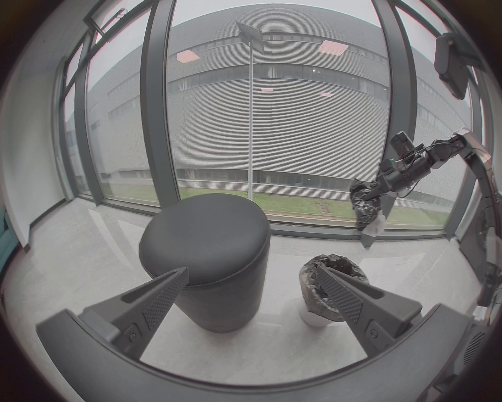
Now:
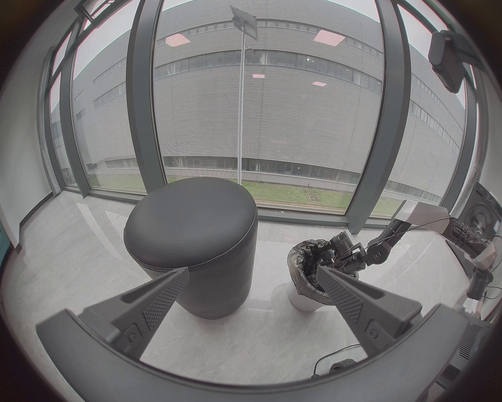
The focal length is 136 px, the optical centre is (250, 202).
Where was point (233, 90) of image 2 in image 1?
[243, 104]
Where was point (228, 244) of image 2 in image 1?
[241, 263]
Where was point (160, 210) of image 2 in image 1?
[174, 227]
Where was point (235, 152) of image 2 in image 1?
[246, 164]
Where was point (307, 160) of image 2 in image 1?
[318, 171]
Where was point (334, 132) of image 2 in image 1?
[344, 143]
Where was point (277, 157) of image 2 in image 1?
[287, 169]
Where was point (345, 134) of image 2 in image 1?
[355, 144]
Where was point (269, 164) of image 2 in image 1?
[279, 176]
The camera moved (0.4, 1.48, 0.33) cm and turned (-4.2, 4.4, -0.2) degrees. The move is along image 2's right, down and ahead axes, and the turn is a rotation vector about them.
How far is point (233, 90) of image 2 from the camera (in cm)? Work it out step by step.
Match in image 1: (243, 104)
Lens distortion: too large to triangulate
Depth ≈ 52.7 cm
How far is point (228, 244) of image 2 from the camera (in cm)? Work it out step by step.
Match in image 1: (241, 263)
Lens distortion: small
Without the rotation = (241, 263) rotated by (4.2, -4.4, 0.2) degrees = (231, 252)
Shift in y = 252 - 244 = 8 px, too small to triangulate
Depth ≈ 19.3 cm
